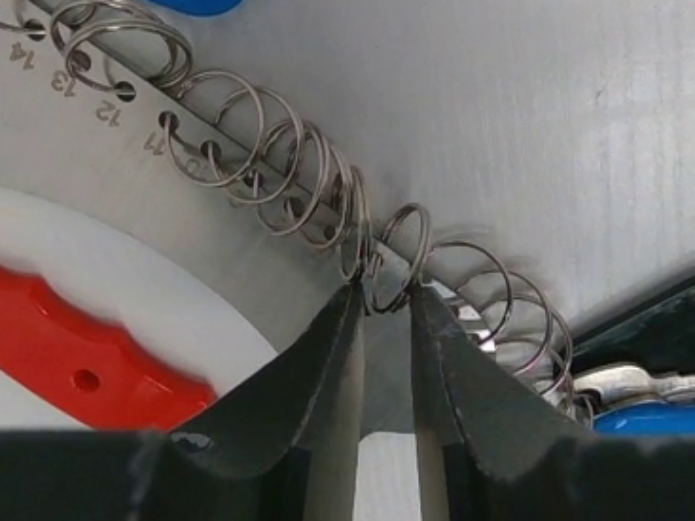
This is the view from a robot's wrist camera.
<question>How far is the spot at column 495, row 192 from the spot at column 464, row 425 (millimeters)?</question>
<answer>74 millimeters</answer>
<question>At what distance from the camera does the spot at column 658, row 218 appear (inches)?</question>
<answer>5.6 inches</answer>
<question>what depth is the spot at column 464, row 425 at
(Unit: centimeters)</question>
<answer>8.0 centimeters</answer>
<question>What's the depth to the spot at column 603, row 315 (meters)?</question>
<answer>0.156 meters</answer>
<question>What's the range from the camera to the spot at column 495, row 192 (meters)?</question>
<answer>0.145 meters</answer>
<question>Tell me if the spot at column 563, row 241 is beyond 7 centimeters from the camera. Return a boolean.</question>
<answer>true</answer>
